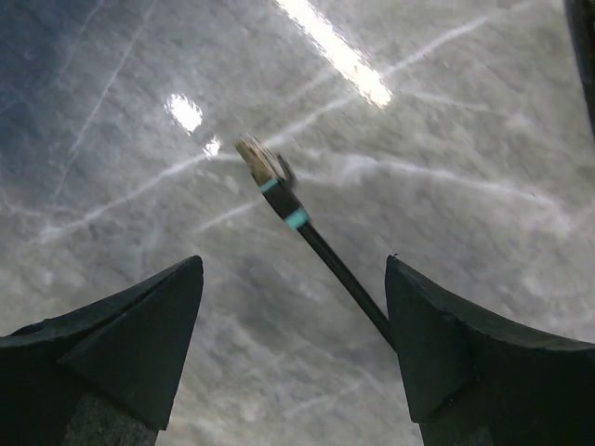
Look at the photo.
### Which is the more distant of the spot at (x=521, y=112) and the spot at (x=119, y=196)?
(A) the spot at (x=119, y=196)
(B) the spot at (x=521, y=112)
A

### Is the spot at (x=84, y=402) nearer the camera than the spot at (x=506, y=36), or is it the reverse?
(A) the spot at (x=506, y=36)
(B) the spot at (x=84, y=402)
B

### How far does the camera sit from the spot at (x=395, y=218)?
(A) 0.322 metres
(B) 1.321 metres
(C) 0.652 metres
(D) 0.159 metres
D

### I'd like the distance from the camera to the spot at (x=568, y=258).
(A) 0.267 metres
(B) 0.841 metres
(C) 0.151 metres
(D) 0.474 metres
C

